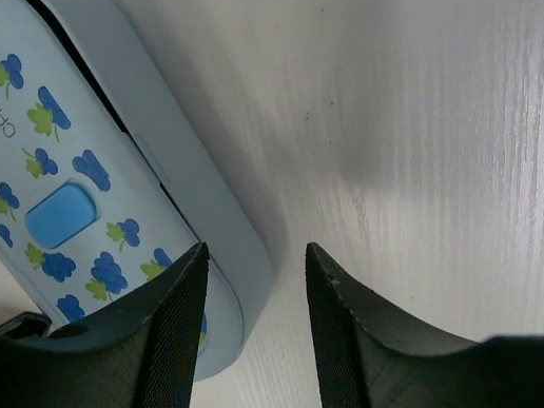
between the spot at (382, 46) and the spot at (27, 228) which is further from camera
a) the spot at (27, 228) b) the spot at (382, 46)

a

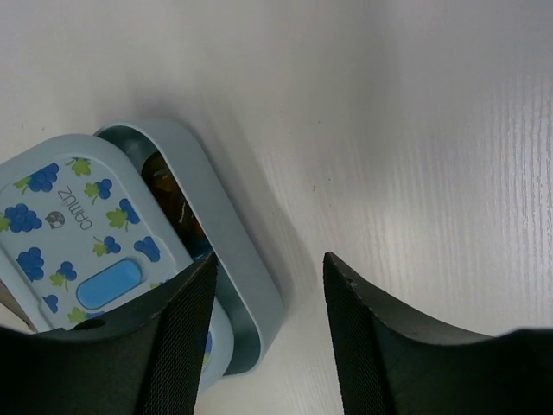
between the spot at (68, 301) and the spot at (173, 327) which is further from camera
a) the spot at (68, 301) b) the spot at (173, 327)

a

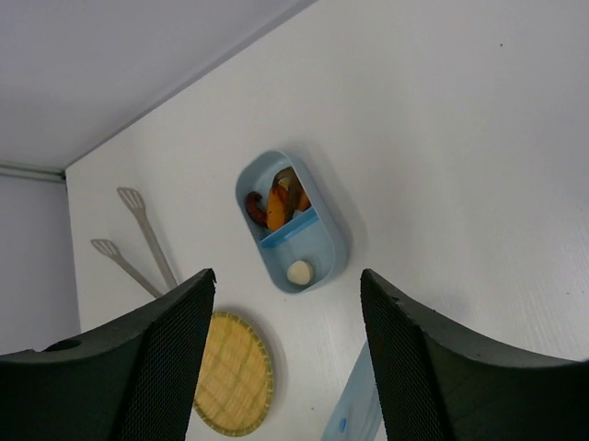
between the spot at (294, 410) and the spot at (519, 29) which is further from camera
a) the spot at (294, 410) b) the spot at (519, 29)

a

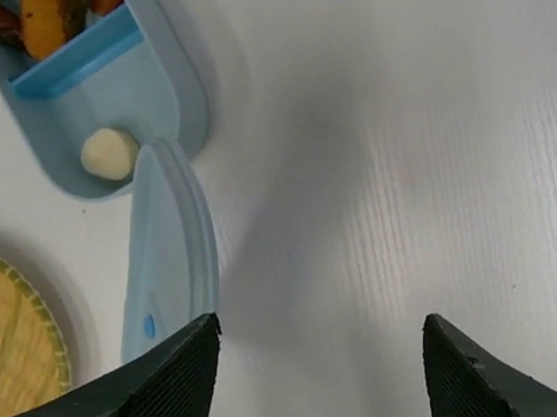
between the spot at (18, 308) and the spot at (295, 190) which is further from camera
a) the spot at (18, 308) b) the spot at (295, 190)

a

